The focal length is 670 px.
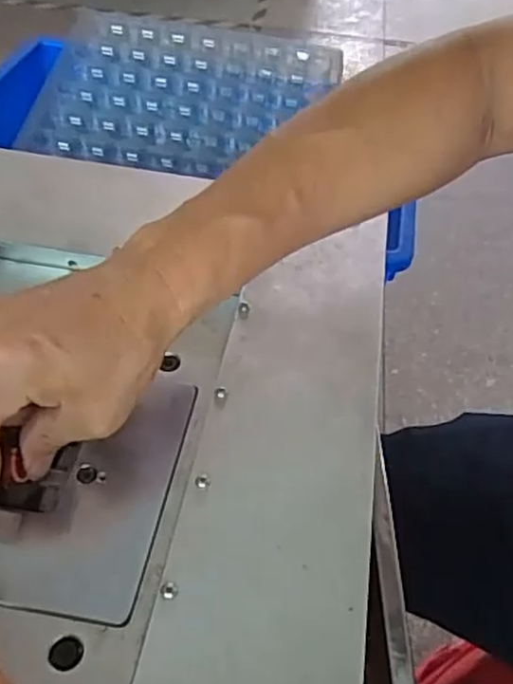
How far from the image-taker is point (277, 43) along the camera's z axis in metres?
0.692

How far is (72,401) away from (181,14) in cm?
253.8

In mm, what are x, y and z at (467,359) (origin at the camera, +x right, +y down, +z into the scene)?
(442, 36, 1398)

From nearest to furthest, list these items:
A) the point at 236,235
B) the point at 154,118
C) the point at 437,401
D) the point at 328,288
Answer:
the point at 236,235, the point at 328,288, the point at 154,118, the point at 437,401

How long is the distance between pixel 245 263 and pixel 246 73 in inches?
16.71

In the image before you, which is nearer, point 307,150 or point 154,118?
point 307,150

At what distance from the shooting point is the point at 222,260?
0.331 meters

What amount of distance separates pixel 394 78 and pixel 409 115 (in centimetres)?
2.5

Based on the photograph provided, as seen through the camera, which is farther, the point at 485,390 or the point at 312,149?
the point at 485,390

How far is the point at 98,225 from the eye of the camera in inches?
19.24

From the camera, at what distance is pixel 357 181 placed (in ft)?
1.144

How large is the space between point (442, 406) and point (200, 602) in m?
1.112

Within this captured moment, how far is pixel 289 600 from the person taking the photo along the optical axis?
0.963 feet

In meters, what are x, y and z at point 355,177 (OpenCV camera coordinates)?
(0.051, -0.085, 0.347)

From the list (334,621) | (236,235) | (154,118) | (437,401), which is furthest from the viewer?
(437,401)

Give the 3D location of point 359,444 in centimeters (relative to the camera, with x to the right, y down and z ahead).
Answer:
(5.4, 5.3, 35.2)

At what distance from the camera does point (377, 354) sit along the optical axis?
39.6 centimetres

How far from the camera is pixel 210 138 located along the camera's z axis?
638mm

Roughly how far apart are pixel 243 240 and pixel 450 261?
1.309 meters

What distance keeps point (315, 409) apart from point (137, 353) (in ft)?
0.344

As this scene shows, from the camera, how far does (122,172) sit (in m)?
0.509

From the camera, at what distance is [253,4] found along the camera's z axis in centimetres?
256.9

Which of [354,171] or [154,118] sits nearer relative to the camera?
[354,171]
